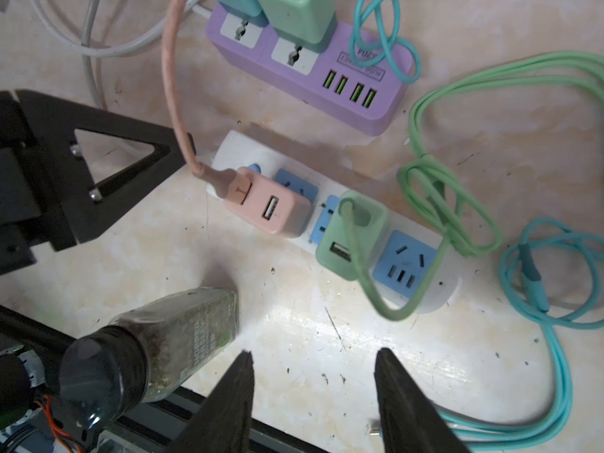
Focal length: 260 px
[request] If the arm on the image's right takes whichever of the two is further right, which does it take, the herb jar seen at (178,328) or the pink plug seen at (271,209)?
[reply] the pink plug
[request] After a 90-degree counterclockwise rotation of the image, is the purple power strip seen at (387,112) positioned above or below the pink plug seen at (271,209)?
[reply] above
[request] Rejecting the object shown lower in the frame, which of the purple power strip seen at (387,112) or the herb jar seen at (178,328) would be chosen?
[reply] the purple power strip
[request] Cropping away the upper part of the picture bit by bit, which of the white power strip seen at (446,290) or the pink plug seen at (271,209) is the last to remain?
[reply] the white power strip
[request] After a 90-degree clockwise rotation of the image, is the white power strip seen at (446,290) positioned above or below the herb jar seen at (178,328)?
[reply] below
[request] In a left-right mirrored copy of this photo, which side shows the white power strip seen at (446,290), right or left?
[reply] left
